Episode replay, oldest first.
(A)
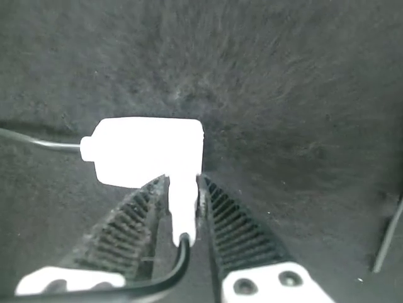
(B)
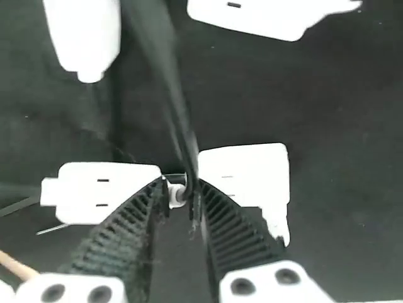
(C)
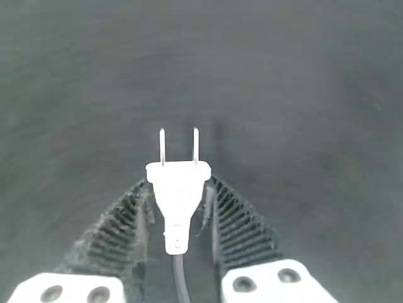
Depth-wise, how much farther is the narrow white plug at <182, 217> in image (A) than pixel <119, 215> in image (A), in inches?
0.8
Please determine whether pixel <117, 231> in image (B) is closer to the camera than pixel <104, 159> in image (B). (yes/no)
yes
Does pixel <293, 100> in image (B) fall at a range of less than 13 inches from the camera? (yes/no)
yes
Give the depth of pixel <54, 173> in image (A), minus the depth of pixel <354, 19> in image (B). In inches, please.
0.9
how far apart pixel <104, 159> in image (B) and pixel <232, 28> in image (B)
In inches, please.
4.0
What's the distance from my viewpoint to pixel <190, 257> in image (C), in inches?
5.8
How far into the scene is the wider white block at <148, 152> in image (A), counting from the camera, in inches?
5.3
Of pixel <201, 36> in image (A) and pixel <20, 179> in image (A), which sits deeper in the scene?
pixel <20, 179> in image (A)
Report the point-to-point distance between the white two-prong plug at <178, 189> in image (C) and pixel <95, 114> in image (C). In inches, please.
1.9
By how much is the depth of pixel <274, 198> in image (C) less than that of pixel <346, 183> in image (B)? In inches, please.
1.1
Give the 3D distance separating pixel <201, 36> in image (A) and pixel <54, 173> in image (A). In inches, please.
4.1
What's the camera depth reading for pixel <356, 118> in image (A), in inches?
5.2
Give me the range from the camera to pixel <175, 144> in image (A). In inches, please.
5.2
